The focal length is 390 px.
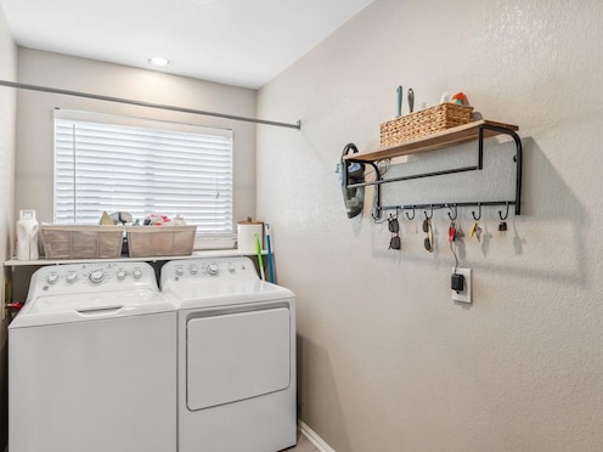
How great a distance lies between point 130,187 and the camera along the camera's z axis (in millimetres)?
2788

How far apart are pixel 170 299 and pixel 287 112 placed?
4.80ft

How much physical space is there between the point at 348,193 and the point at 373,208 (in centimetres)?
17

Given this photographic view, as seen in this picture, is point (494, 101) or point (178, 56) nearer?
point (494, 101)

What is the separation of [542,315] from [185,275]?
2.03 metres

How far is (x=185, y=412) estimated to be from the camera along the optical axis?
2.03 m

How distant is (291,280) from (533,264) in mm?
1706

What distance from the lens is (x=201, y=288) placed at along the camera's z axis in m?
2.43

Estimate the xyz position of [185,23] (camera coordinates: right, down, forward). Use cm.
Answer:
(-63, -110, 215)

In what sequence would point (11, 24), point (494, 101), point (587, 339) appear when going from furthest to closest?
point (11, 24)
point (494, 101)
point (587, 339)

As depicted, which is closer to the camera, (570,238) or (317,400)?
(570,238)

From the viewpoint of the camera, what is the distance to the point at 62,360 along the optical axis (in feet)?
5.86

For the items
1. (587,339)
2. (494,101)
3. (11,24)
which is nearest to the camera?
(587,339)

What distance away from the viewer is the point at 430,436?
63.0 inches

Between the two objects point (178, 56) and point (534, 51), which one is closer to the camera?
point (534, 51)

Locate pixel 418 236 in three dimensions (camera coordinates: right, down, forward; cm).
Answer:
(51, 4, 168)

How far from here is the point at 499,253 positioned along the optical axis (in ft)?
4.41

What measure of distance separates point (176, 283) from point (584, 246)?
2.13 m

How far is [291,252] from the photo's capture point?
8.87 feet

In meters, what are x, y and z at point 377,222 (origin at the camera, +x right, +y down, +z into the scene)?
(0.37, -0.02, 1.91)

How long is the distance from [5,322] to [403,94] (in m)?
2.45

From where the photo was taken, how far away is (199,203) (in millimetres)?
3024

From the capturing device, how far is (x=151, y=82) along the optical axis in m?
2.82
